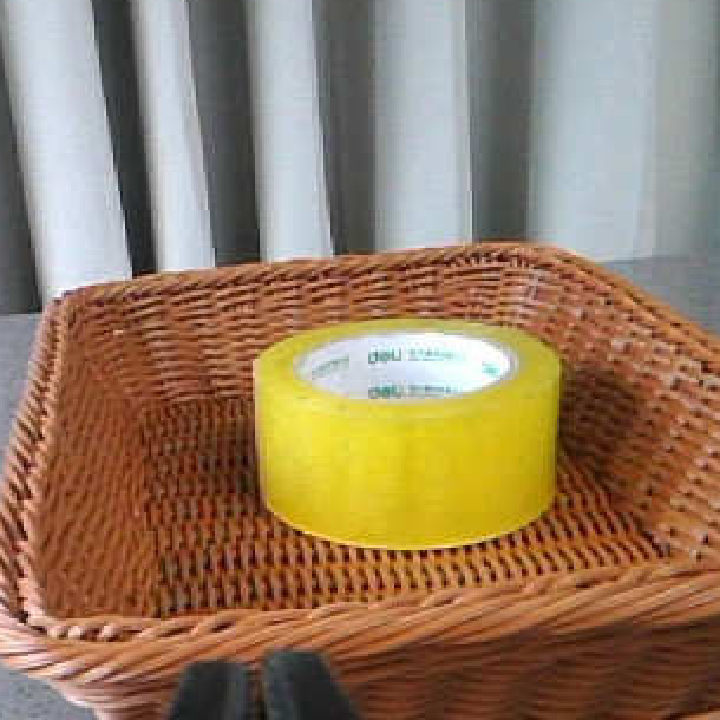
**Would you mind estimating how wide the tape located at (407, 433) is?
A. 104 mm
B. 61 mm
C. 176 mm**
A

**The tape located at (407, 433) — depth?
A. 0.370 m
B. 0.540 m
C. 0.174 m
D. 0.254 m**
A

